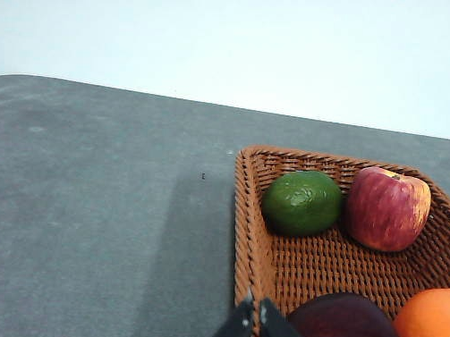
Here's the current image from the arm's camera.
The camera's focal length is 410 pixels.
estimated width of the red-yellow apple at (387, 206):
6.7 cm
